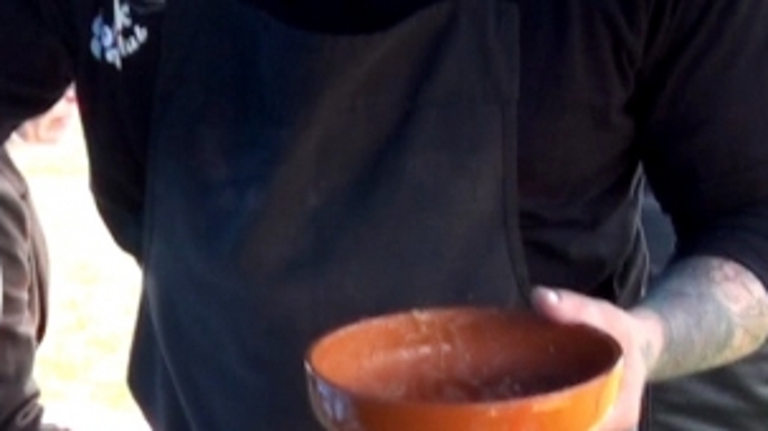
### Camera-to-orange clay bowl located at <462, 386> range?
4.6 ft.

